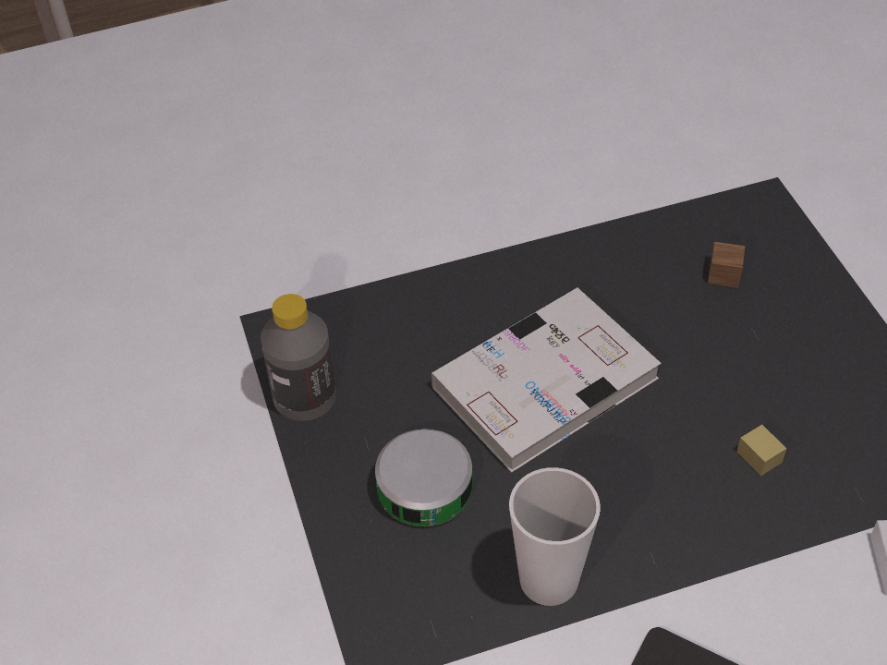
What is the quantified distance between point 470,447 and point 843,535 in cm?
33.3

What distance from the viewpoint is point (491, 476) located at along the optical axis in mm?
1152

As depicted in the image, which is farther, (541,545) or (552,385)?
(552,385)

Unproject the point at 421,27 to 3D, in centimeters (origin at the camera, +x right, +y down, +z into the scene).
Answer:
(-2.7, -37.7, 158.5)

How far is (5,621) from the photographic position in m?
1.071

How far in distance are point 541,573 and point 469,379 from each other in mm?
236

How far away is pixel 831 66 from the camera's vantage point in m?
1.516

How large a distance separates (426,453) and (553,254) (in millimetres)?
303

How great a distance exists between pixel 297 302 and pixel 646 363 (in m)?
0.332

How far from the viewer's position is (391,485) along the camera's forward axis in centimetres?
110.6

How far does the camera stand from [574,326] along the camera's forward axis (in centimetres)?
123.2

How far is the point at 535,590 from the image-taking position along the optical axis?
1050 millimetres

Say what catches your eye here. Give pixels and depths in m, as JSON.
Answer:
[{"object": "block", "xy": [761, 450], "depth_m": 1.136}, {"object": "cup", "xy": [552, 518], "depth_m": 1.058}]

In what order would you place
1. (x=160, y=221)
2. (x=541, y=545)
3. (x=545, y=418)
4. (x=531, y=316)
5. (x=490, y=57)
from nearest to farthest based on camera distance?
(x=541, y=545) → (x=545, y=418) → (x=531, y=316) → (x=160, y=221) → (x=490, y=57)

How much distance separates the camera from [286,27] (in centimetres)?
159.2

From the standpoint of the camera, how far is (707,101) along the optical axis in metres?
1.480

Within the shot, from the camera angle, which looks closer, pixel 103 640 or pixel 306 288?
pixel 103 640

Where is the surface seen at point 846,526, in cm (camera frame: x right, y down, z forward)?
(34.8, 16.8, 110.8)
